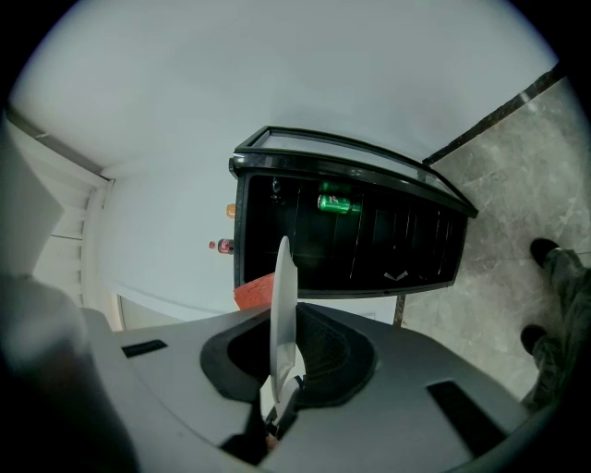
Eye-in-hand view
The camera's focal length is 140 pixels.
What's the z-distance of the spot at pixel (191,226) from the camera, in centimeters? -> I'd say 68.1 cm.
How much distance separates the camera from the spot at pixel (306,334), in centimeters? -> Estimated at 9.4 cm.
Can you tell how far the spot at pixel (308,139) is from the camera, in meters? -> Around 0.568 m.
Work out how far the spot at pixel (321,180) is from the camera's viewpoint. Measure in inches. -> The depth is 14.5 in.
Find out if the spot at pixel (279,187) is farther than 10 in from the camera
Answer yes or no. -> Yes.
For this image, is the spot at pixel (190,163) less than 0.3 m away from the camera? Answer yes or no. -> No.
